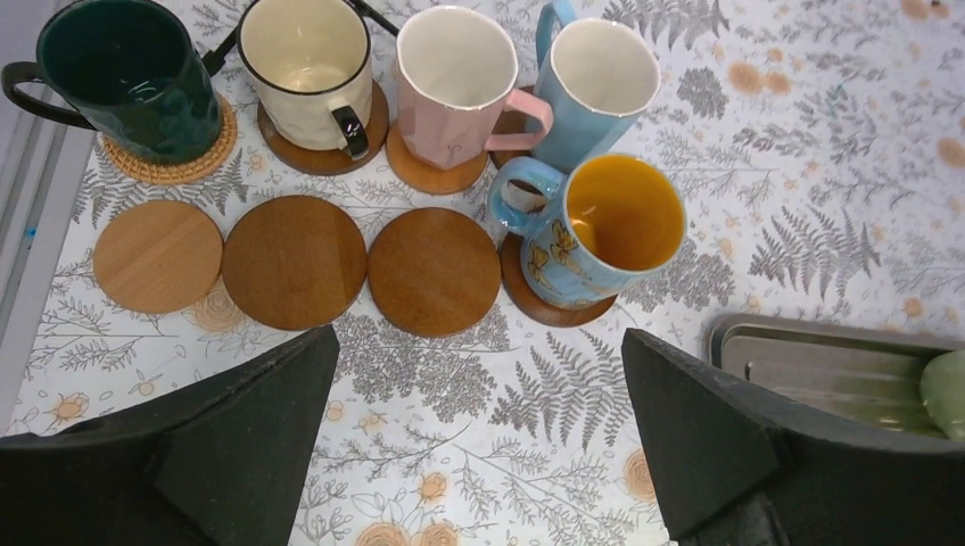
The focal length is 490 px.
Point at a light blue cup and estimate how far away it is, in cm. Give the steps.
Position in the image: (598, 82)
Endpoints: (535, 84), (658, 89)
Apparent size = √((658 - 535)² + (89 - 84)²) = 123 px
Real size ≈ 8.8 cm
Distance from the camera = focal length × real size / apparent size = 490 × 8.8 / 123 = 35.1 cm
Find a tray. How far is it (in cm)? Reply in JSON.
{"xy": [846, 370], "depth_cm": 45.5}
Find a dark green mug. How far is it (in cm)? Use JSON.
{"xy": [118, 61], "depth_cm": 35.5}
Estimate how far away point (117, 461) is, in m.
0.061
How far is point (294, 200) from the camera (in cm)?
39.3
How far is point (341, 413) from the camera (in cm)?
37.0
